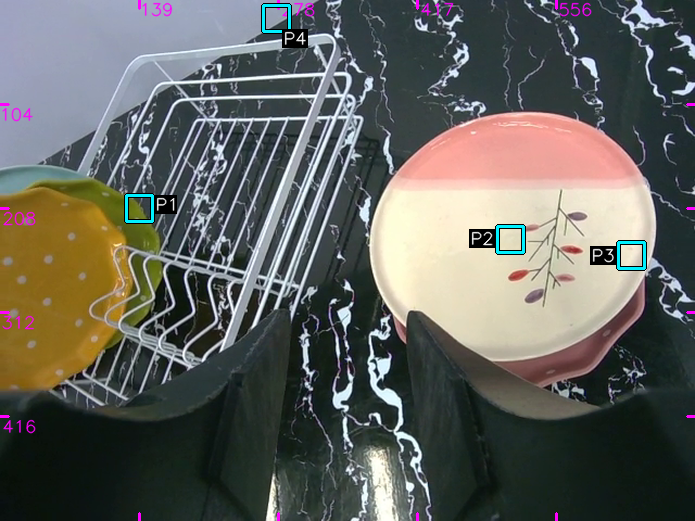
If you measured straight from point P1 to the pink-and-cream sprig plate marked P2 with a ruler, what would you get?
Approx. 40 cm

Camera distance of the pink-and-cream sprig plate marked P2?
Approx. 33 cm

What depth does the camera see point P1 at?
Approx. 49 cm

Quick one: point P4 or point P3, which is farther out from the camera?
Point P4

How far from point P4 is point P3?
Approx. 55 cm

